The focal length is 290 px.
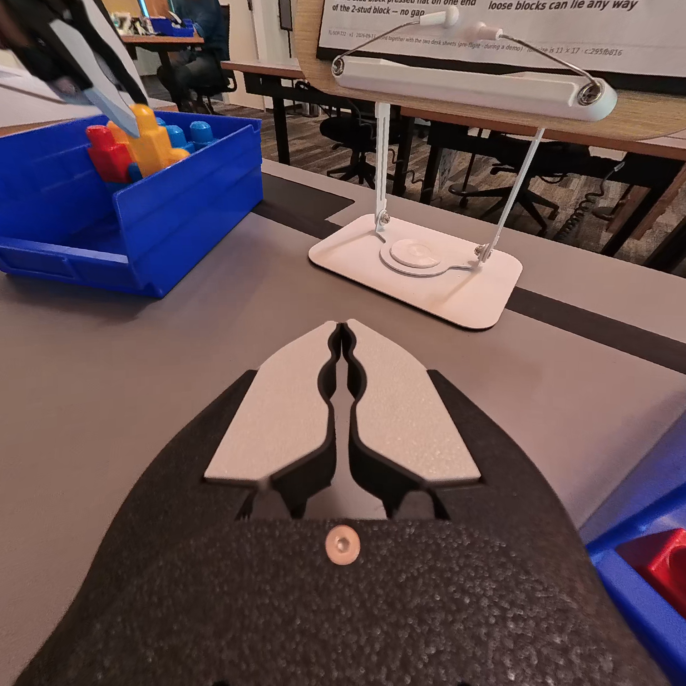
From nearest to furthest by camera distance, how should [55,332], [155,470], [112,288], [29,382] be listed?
[155,470]
[29,382]
[55,332]
[112,288]

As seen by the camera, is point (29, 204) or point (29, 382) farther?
point (29, 204)

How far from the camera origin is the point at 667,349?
0.867 ft

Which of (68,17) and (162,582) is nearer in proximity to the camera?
(162,582)

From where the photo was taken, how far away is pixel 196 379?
8.87 inches

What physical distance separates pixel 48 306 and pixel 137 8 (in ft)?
11.094

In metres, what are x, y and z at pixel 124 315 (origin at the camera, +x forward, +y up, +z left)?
(0.271, 0.026, 0.206)

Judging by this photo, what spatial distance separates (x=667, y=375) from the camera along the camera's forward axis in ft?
0.799

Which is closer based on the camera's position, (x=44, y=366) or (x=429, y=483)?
(x=429, y=483)

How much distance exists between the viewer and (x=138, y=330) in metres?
0.258

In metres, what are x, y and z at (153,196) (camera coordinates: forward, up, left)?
(0.243, 0.124, 0.160)

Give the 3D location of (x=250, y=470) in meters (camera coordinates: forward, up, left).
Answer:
(0.065, -0.029, 0.021)

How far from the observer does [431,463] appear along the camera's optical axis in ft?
0.220

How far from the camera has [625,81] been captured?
173mm

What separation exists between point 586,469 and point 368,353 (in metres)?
0.188

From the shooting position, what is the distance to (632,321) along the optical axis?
0.951 ft

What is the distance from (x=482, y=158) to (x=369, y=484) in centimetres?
400.7

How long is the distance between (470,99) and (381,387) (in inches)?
9.43

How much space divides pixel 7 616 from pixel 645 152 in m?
1.664

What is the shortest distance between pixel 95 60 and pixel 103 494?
1.235ft

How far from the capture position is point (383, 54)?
23.8 cm

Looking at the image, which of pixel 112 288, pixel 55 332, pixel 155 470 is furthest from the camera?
pixel 112 288

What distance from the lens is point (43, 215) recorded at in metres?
0.335
